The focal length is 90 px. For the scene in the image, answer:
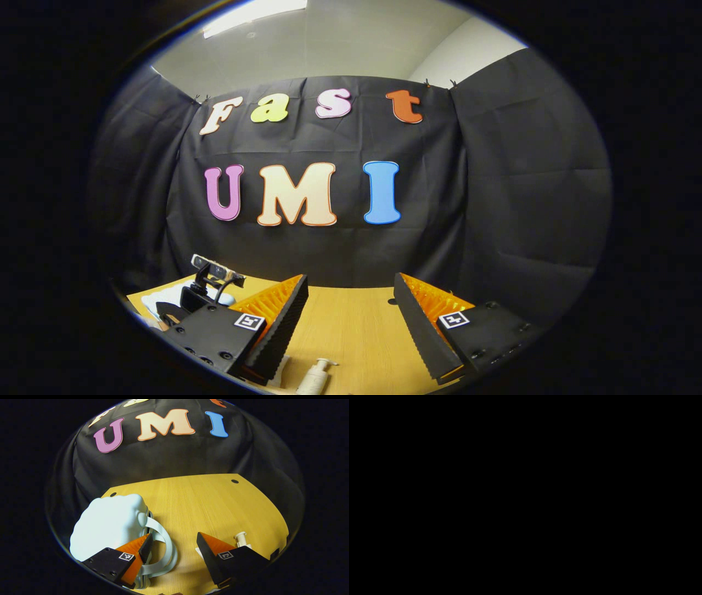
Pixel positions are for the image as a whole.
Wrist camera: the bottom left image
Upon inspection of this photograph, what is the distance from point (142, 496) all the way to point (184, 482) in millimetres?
244

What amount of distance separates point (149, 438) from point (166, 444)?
114 millimetres

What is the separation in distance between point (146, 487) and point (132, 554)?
1.506 feet

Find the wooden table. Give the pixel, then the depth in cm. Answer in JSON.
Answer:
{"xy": [207, 502], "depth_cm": 32.4}

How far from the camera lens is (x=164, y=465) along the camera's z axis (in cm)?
51.2

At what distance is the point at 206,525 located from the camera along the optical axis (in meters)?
0.242

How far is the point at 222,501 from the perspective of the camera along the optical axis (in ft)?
1.042

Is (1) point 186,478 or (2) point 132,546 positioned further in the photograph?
(1) point 186,478

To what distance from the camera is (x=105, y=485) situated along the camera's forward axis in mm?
549

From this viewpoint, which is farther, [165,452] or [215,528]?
[165,452]

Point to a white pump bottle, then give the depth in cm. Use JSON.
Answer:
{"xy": [241, 537], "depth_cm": 15.8}

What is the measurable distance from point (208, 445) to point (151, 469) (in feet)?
1.354

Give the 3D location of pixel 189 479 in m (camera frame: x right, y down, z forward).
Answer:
(0.095, -0.128, 0.517)

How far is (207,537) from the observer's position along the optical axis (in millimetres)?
119

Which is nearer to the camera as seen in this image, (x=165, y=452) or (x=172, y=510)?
(x=172, y=510)

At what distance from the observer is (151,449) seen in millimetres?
428

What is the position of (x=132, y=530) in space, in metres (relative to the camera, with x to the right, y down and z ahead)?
(-0.078, 0.070, 0.139)

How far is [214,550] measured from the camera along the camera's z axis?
80 millimetres

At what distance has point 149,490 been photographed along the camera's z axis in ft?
1.508
